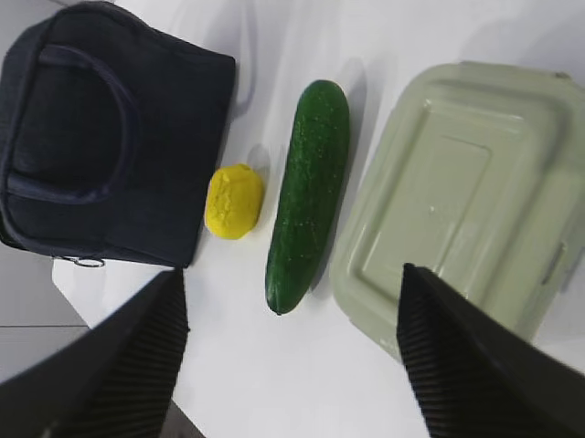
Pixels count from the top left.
How far forward of the tool tip is the lunch box at (458, 200), along the tool axis?
a) 2 centimeters
b) 5 centimeters
c) 4 centimeters
d) 8 centimeters
d
Is my end effector aligned on the lunch box at (458, 200) inside 4 centimeters?
a) Yes
b) No
b
